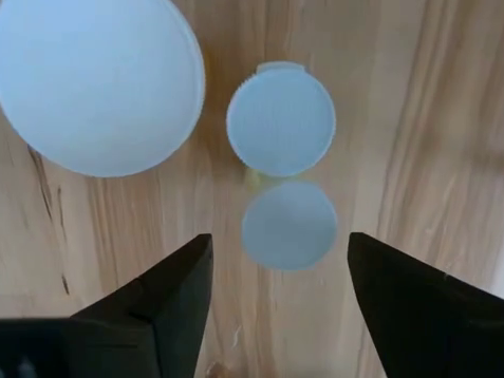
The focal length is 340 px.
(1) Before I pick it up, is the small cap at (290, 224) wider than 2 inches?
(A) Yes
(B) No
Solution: (B) No
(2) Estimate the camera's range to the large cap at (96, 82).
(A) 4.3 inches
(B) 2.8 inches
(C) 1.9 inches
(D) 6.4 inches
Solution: (B) 2.8 inches
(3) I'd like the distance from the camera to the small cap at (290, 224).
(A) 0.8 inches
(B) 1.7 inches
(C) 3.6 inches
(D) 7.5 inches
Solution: (C) 3.6 inches
